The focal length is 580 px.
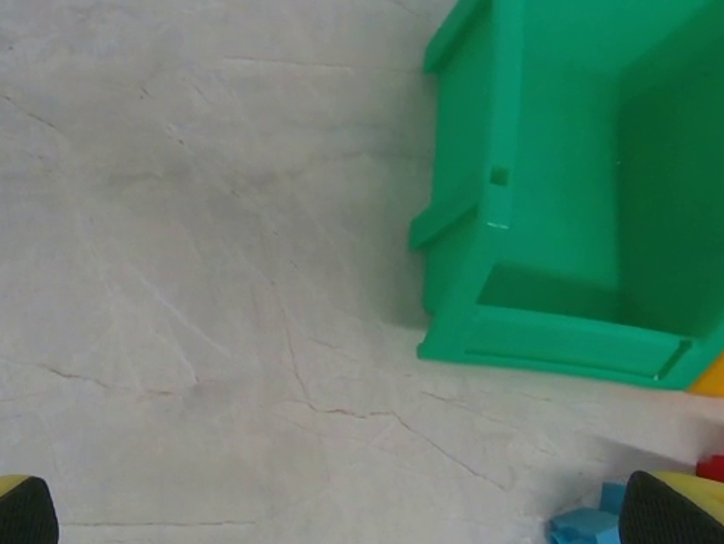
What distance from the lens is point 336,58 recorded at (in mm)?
277

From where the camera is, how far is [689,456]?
0.28 meters

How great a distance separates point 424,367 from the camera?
254 mm

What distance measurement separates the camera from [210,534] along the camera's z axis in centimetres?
21.4

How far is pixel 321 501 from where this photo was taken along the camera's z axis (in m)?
0.23

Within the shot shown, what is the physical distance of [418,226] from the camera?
253 millimetres

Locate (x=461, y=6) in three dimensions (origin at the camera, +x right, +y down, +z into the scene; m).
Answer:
(0.042, -0.112, 0.248)

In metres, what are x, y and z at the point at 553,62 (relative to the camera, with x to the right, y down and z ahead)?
(0.099, -0.108, 0.307)

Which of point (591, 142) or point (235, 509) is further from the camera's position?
point (591, 142)

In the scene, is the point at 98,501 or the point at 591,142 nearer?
the point at 98,501

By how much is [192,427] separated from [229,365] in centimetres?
2.8

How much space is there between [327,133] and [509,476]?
0.565 ft

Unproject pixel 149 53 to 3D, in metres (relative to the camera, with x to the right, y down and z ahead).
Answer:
(-0.094, -0.096, 0.252)

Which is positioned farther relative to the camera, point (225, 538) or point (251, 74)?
point (251, 74)

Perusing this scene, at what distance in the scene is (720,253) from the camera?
23.7 cm

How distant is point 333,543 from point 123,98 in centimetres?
20.4

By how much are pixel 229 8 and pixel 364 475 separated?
21.7 centimetres

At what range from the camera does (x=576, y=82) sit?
1.011 feet

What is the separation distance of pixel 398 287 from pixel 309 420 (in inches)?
2.74

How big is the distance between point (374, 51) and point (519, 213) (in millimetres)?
105

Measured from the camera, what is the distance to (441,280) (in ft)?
0.78

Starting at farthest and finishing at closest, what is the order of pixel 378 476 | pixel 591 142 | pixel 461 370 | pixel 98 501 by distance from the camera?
pixel 591 142 → pixel 461 370 → pixel 378 476 → pixel 98 501

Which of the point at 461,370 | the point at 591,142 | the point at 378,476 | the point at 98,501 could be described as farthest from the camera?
the point at 591,142
